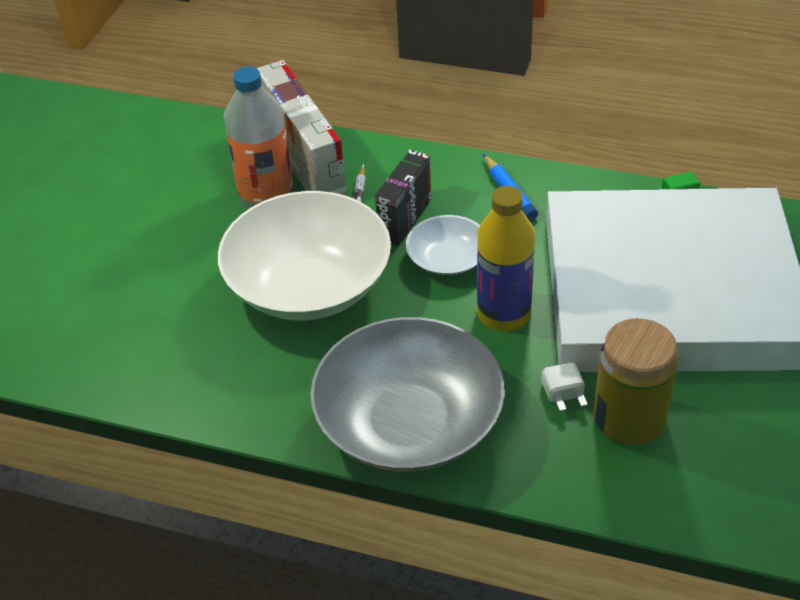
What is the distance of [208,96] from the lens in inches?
109.07

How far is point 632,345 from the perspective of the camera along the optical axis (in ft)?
3.633

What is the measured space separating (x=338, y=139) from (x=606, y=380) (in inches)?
17.39

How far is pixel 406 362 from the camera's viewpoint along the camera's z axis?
4.072 ft

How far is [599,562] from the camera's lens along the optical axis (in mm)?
1890

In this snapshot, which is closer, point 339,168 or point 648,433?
point 648,433

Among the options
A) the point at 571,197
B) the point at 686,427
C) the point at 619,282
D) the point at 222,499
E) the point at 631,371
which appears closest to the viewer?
the point at 631,371

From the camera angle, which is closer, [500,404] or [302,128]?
[500,404]

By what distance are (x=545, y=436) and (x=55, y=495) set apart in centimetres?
47.9

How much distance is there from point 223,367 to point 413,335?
0.203 metres

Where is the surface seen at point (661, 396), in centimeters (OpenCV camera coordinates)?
(24.3, 9.0, 111.8)

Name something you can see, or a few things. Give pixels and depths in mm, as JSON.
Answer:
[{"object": "box", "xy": [677, 274], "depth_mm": 1264}]

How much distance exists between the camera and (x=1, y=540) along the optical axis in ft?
3.325

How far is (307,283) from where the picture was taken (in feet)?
4.383

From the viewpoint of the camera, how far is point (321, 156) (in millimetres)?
1370

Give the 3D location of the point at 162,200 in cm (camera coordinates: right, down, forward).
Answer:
(-28.6, -12.0, 144.9)

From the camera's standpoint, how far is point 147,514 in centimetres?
92.0

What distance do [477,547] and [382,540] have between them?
0.501ft
